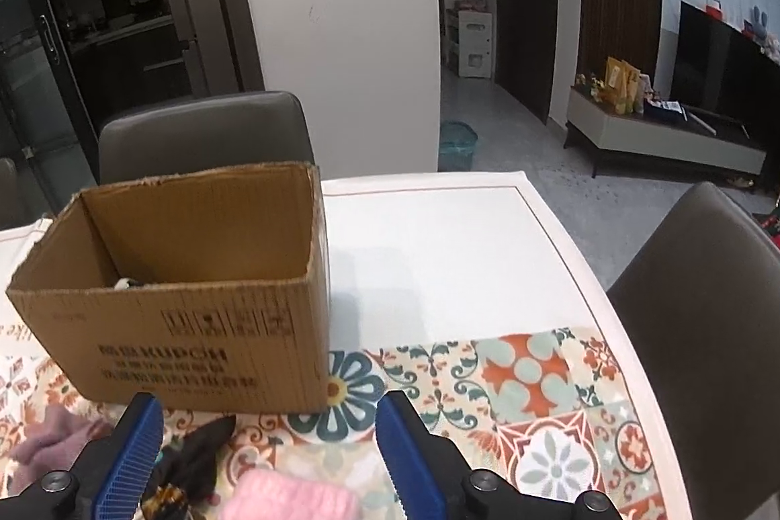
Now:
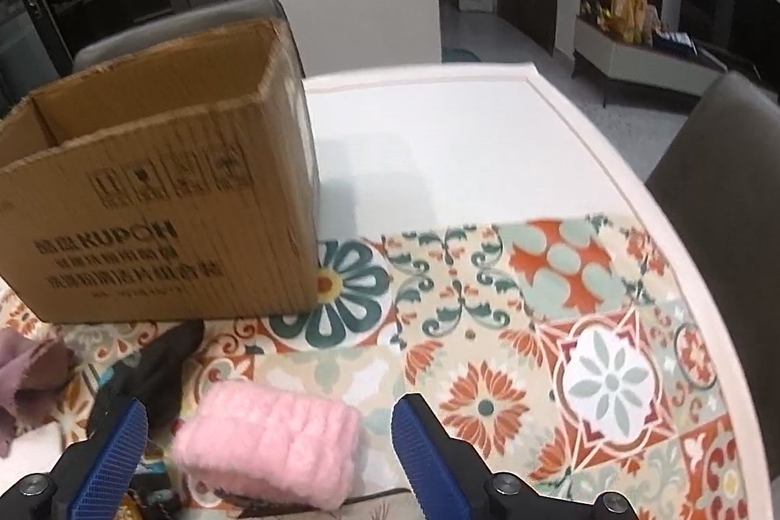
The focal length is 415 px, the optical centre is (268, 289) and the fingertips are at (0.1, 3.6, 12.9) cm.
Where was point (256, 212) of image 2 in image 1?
[292, 351]
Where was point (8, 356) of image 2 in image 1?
[62, 432]
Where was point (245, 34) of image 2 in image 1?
[281, 172]
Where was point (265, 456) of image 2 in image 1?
out of view
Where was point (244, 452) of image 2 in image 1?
out of view
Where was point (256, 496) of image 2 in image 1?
out of view
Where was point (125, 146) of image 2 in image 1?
[198, 298]
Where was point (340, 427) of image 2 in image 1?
[345, 507]
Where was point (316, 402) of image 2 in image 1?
[328, 488]
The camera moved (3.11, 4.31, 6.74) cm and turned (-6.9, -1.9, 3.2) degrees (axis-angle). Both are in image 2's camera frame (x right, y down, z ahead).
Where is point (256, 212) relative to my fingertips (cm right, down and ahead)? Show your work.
Same point in image 1: (292, 351)
Lens distortion: small
Corrected for the turn = (292, 351) rotated by (6.9, 1.9, -3.2) degrees = (308, 299)
Disparity in y = 299 - 212 = 87 px
Pixels from centre = 299 - 289 = 10 px
Depth = (focal length * move down - pixels from centre * move ahead) / disparity = (415 * 4.31 - 10 * 6.74) / 87 = (1788.65 - 67.4) / 87 = 1721.25 / 87 = 19.8 cm
Right of the camera = (x - centre x) * depth / focal length = (256 - 268) * 19.8 / 415 = -0.6 cm
Down from the camera = (y - centre y) * depth / focal length = (212 - 289) * 19.8 / 415 = -3.7 cm
From the fingertips = (right, down, depth) - fingertips = (-0.6, -3.7, 19.8) - (0.1, 3.6, 12.9) = (-0.7, -7.3, 6.9) cm
Would the fingertips close on that exact spot? no
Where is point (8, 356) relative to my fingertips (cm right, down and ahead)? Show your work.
Same point in image 1: (62, 432)
Lens distortion: too large to triangulate
Depth by eye ~ 25.6 cm
Right of the camera ~ -18.9 cm
Down from the camera ~ 4.9 cm
From the fingertips = (right, down, depth) - fingertips = (-18.9, 4.9, 25.6) - (0.1, 3.6, 12.9) = (-19.0, 1.3, 12.7) cm
Would the fingertips close on that exact spot? no
